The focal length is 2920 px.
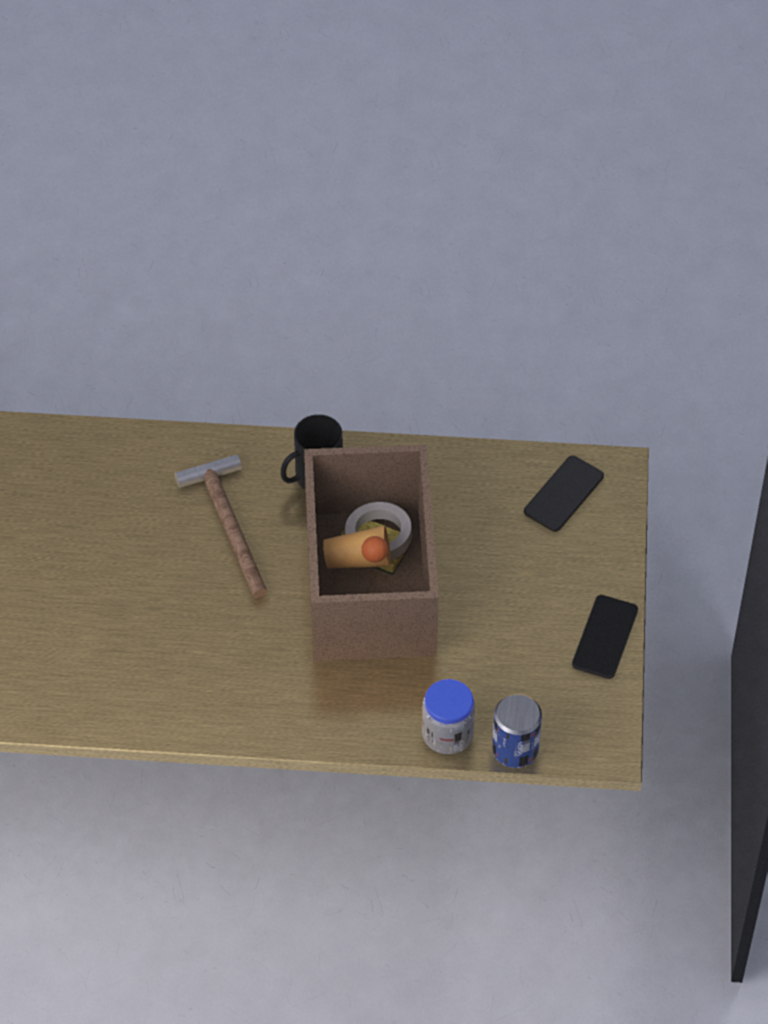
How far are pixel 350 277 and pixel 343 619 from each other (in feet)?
5.10

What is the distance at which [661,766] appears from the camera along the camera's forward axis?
5.35m

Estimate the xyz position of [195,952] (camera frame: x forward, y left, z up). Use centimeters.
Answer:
(513.2, 33.1, -77.4)

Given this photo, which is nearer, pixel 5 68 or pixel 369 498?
pixel 369 498

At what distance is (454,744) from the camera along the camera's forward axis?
4.58 metres

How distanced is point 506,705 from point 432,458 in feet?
1.90

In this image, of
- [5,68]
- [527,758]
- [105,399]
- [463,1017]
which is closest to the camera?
[527,758]

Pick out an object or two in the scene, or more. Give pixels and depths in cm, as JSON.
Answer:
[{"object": "can", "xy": [516, 730], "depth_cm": 450.9}, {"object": "phone", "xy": [563, 493], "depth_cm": 489.6}]

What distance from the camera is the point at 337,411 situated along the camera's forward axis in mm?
5825

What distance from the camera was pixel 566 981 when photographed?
16.735 ft

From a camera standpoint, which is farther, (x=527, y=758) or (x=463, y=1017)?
(x=463, y=1017)

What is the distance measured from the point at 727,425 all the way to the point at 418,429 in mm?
615

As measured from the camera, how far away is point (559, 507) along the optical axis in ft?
16.01

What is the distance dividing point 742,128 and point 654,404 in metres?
0.78

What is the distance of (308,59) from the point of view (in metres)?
6.38

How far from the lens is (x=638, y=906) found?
518.6 cm

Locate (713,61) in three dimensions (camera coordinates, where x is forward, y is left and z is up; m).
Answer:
(6.384, -0.720, 0.985)

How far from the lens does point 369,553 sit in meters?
4.66
